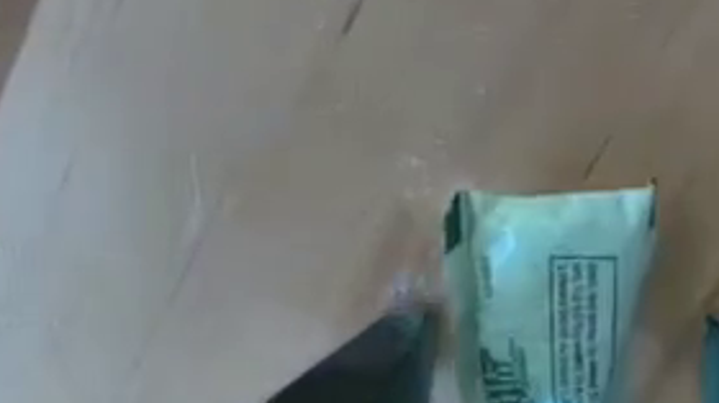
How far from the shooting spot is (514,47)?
0.086 m

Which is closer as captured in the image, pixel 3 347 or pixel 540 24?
pixel 540 24

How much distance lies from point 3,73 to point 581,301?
0.067m

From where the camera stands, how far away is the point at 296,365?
103mm

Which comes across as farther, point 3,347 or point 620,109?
point 3,347

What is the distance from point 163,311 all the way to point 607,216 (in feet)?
0.175

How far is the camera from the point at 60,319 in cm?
10.6

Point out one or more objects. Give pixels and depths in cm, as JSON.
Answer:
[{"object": "single Stevia packet", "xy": [553, 391], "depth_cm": 8.9}]

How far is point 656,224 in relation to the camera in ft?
0.291

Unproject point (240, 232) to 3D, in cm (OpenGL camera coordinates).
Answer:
(-1.3, -0.4, -9.8)

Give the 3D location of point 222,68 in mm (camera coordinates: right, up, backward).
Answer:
(-14, 14, -93)

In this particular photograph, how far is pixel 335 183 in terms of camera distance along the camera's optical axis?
9.5cm

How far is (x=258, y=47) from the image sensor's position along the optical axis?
9.1cm

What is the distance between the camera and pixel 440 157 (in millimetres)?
91

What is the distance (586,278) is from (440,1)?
3.3 centimetres

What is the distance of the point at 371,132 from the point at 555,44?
0.022 metres

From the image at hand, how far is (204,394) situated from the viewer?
10.6cm
